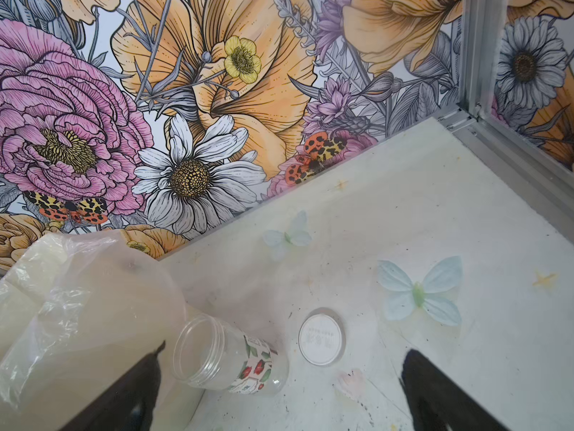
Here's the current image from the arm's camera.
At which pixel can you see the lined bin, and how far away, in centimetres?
<64, 306>, 21 centimeters
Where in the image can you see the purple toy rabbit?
Not visible.
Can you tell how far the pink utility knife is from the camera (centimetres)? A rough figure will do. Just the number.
No pink utility knife in this image.
